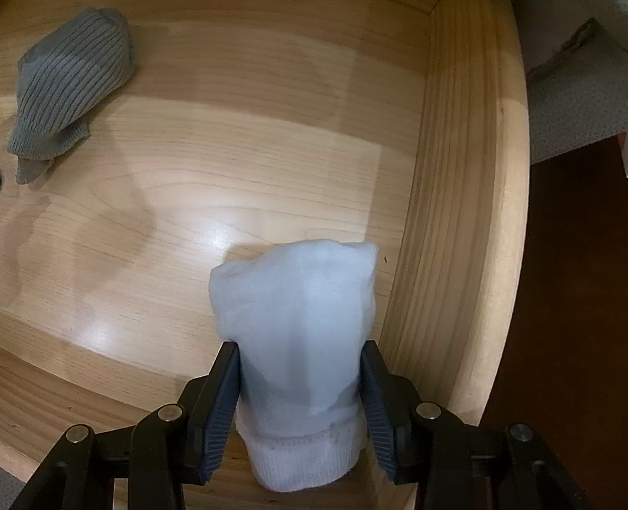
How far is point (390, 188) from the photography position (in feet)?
0.534

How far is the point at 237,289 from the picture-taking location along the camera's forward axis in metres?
0.106

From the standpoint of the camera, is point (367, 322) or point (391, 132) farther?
point (391, 132)

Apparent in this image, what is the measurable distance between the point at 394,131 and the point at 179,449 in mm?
170

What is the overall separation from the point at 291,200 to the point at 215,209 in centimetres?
3.7

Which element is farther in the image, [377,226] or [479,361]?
[377,226]

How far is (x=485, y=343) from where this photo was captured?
88 mm

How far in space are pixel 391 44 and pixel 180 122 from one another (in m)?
0.132

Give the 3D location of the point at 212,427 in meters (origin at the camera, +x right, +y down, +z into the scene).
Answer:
(-0.025, 0.044, 0.072)

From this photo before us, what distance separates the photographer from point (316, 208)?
15.7 cm

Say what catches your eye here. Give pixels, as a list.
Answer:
- open wooden drawer [458,162]

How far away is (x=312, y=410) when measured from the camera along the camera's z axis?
0.330 feet

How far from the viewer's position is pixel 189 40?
150mm

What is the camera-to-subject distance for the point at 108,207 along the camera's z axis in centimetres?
14.2

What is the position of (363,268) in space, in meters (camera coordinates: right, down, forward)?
(0.016, 0.004, 0.107)

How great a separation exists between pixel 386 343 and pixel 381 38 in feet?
0.581

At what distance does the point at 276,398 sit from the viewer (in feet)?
0.330
